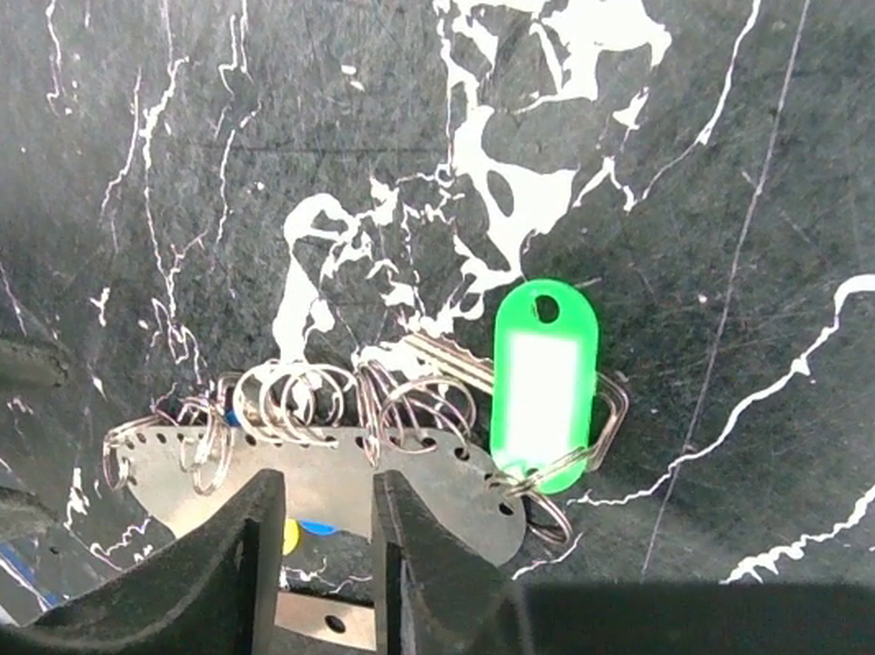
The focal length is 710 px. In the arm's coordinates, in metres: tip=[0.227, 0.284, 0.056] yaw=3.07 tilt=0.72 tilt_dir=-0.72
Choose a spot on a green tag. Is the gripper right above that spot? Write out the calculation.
Green tag: pixel (545, 319)
Spot straight below the gripper: (421, 411)
Offset right in the image ~ 0.031 m
Offset up in the image ~ 0.031 m
Image right, in the arm's axes = (cos(yaw), sin(yaw)) = (cos(3.07), sin(3.07)) = (-0.997, 0.072)
Image up, in the arm's axes = (-sin(yaw), cos(yaw)) = (-0.072, -0.997)
Move = offset right * image right + offset up * image up = 0.031 * (-0.997, 0.072) + 0.031 * (-0.072, -0.997) = (-0.033, -0.029) m
Target = tip + move = (0.227, 0.284) + (-0.033, -0.029) = (0.194, 0.255) m
Distance to move = sqrt((-0.033)**2 + (-0.029)**2) = 0.044 m
Lined up (within 0.02 m)? 0.044 >= 0.02, so no
